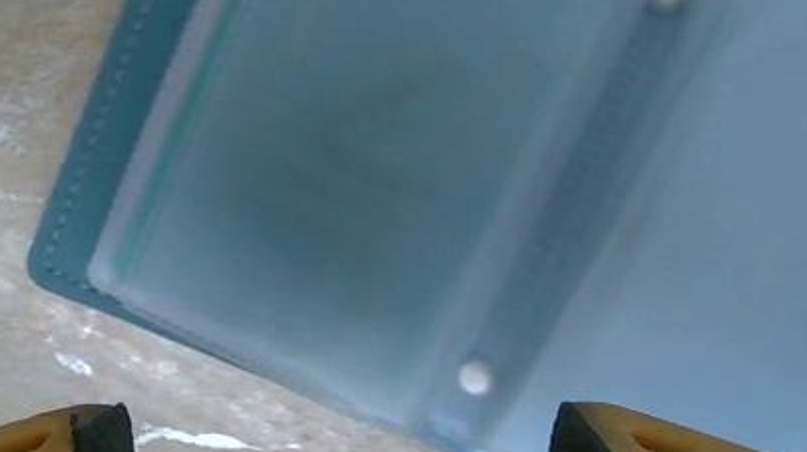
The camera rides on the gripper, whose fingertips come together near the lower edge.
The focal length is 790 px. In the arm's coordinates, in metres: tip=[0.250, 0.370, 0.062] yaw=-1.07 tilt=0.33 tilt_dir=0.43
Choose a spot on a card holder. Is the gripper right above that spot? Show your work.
Card holder: pixel (538, 144)
Where the gripper would land: (335, 328)
Gap right in the image ≈ 0.033 m
Gap up in the image ≈ 0.032 m
Image right, in the arm's axes = (cos(yaw), sin(yaw)) = (cos(-1.07), sin(-1.07)) = (0.480, -0.877)
Image up, in the arm's axes = (-sin(yaw), cos(yaw)) = (0.877, 0.480)
Move = gap right × image right + gap up × image up = 0.033 × (0.480, -0.877) + 0.032 × (0.877, 0.480) = (0.044, -0.014) m
Target = tip + move = (0.250, 0.370) + (0.044, -0.014) = (0.294, 0.356) m
Length of the move = √(0.044² + (-0.014)²) = 0.046 m
Lined up (within 0.02 m)? 0.046 ≥ 0.02, so no
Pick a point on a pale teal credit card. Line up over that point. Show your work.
Pale teal credit card: pixel (379, 104)
Where the gripper would land: (335, 328)
Gap right in the image ≈ 0.007 m
Gap up in the image ≈ 0.038 m
Image right, in the arm's axes = (cos(yaw), sin(yaw)) = (cos(-1.07), sin(-1.07)) = (0.480, -0.877)
Image up, in the arm's axes = (-sin(yaw), cos(yaw)) = (0.877, 0.480)
Move = gap right × image right + gap up × image up = 0.007 × (0.480, -0.877) + 0.038 × (0.877, 0.480) = (0.037, 0.012) m
Target = tip + move = (0.250, 0.370) + (0.037, 0.012) = (0.287, 0.382) m
Length of the move = √(0.037² + 0.012²) = 0.039 m
Lined up before the move (within 0.02 m)? 0.039 ≥ 0.02, so no
